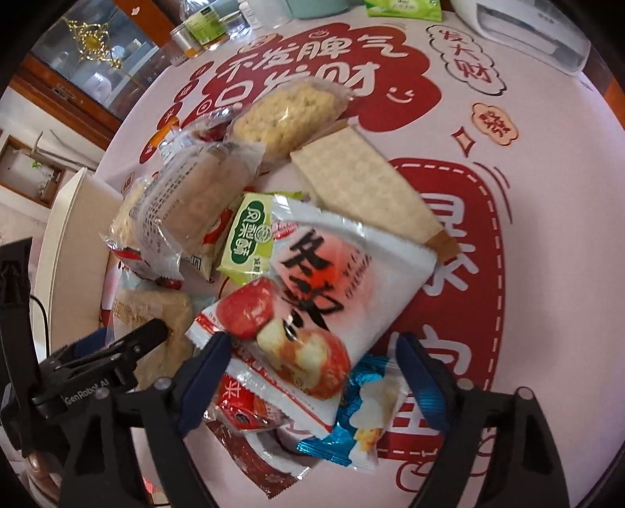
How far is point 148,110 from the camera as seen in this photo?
0.333 meters

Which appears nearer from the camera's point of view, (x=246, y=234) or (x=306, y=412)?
(x=306, y=412)

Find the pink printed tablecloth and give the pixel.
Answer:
(547,234)

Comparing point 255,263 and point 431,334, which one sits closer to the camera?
point 431,334

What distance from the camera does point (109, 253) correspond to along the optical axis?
0.773ft

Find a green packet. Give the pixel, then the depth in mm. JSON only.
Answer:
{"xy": [250, 234], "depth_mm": 155}

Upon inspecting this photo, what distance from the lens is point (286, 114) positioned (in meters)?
0.160

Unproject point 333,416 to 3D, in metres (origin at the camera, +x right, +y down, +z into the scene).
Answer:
(0.010, 0.074, 0.103)

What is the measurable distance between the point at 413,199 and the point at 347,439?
5.75 inches

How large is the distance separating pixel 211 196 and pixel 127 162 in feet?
1.056

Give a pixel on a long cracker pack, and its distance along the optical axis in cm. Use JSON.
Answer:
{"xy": [363, 187], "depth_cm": 14.3}

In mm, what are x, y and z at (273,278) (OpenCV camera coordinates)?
(-18, 4, 105)

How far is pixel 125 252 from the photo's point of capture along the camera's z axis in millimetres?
127

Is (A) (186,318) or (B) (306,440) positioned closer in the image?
(B) (306,440)

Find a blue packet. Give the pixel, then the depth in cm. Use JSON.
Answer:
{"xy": [363, 414], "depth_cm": 10.6}

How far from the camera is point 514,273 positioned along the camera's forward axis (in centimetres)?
11.6

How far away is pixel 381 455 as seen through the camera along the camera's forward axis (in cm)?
11.6

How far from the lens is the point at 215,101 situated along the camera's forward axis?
24.4 centimetres

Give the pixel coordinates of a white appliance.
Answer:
(527, 31)

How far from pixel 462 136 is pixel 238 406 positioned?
0.812 ft

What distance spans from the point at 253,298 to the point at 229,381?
0.188 ft

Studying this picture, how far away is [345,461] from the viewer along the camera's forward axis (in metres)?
0.107
